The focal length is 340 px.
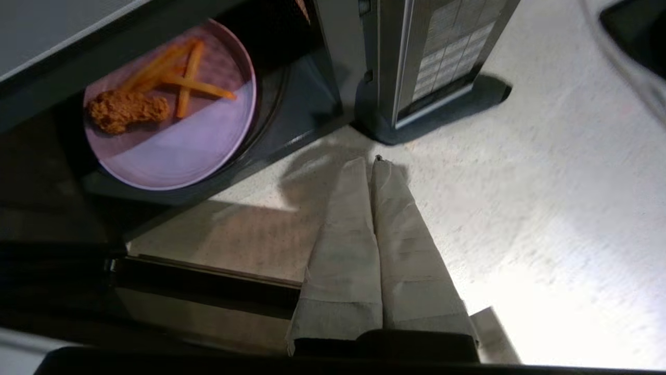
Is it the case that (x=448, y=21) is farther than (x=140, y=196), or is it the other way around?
(x=140, y=196)

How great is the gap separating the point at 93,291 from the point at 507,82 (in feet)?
1.702

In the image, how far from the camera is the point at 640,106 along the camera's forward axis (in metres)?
0.352

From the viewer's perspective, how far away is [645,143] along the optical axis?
13.65 inches

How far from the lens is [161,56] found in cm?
39.2

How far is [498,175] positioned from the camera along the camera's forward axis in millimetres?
368

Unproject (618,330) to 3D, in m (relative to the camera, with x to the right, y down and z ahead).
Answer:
(0.282, 0.140, 0.330)

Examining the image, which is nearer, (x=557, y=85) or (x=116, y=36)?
(x=116, y=36)

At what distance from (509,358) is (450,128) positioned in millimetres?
250

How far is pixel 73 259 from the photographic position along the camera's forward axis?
369 millimetres

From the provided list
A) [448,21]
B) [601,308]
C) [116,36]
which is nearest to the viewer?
[116,36]

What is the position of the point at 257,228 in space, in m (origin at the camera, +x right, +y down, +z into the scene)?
(-0.090, 0.048, 0.407)

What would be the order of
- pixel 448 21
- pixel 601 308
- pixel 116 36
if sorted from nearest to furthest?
pixel 116 36
pixel 448 21
pixel 601 308

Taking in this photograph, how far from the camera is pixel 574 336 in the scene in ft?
1.095

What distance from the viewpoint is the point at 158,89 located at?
38.9 centimetres

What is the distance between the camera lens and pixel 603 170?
0.350 meters

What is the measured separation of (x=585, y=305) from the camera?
336mm

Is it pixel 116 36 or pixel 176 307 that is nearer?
pixel 116 36

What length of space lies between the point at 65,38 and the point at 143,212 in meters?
0.317

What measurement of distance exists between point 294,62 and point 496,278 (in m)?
0.323

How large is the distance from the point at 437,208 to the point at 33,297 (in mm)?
404

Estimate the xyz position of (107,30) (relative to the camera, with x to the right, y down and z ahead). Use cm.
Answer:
(-9.6, -6.7, 14.4)

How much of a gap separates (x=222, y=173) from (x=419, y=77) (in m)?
0.237
